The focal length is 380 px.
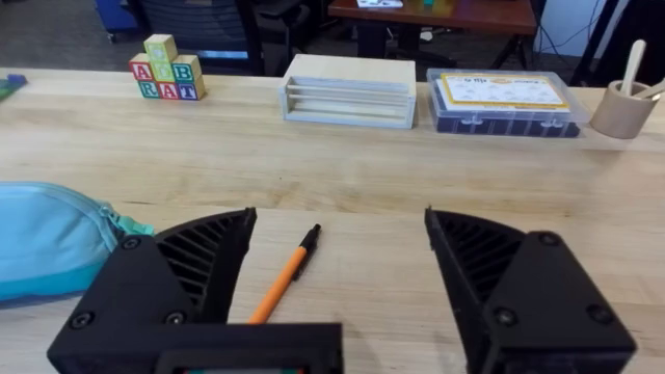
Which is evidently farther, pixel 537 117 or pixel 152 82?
pixel 152 82

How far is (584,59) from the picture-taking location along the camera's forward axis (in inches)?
89.57

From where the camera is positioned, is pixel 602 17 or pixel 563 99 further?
pixel 602 17

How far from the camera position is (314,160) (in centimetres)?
47.1

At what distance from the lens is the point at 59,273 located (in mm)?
309

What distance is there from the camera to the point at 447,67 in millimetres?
2587

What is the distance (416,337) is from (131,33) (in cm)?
348.7

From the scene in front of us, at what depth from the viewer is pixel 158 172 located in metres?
0.451

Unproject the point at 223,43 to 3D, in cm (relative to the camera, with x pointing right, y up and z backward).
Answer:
(-41.7, 51.1, -140.2)

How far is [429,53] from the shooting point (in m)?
2.658

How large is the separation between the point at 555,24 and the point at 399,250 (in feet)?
9.216

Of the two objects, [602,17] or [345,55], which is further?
[345,55]

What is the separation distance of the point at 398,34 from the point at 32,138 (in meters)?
2.663

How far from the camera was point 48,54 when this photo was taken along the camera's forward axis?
2860mm

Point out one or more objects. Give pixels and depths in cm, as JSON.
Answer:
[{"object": "bag", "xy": [52, 239], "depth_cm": 30.3}, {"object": "pen", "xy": [283, 275], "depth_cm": 33.1}]

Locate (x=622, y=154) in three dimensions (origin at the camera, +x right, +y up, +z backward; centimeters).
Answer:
(36.6, 3.5, -48.5)

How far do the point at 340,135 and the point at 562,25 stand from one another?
105.74 inches

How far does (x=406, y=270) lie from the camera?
1.136ft
